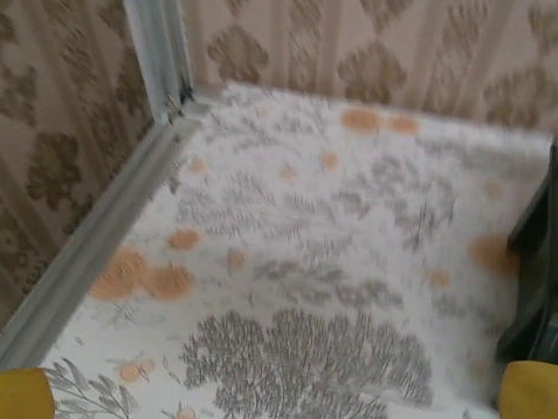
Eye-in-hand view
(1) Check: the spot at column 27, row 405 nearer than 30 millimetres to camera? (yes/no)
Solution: No
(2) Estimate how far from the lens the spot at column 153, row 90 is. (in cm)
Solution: 50.1 centimetres
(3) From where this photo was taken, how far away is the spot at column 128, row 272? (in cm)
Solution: 33.1 centimetres
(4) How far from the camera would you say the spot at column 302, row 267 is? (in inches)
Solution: 13.2 inches
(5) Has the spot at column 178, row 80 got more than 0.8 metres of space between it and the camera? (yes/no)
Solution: No
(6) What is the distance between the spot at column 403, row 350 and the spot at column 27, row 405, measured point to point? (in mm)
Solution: 249 millimetres
